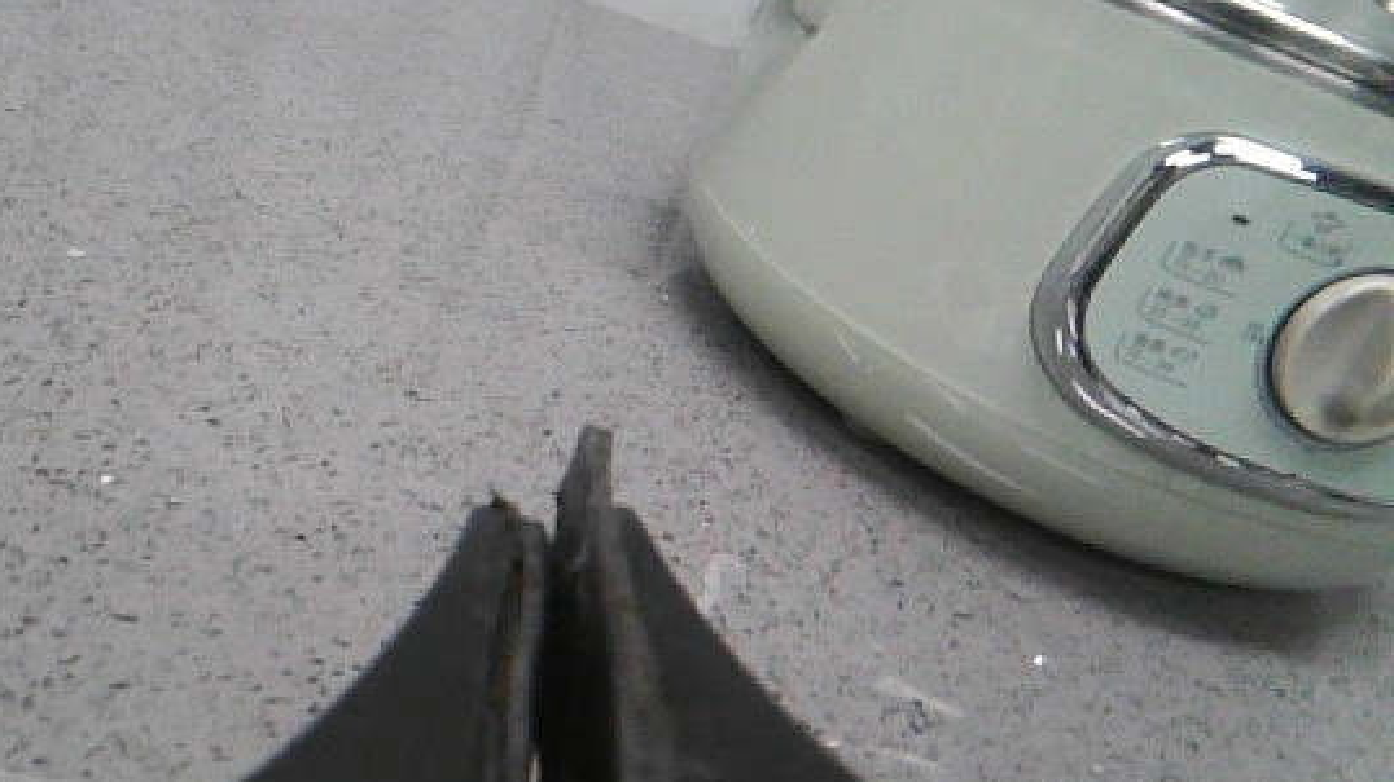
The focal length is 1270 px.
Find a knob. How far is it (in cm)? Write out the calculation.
Pixel: (1333, 350)
Edge pixels: (1331, 283), (1331, 444)
Span in the image = 444 − 283 = 161 px
Real span ≈ 3.7 cm
Depth = focal length × real span ÷ span in the image = 1270 × 3.7 ÷ 161 = 29.2 cm
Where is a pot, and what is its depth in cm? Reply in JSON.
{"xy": [1045, 177], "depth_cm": 29.2}
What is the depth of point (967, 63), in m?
0.302
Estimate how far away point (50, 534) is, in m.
0.216
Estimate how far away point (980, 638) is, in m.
0.284
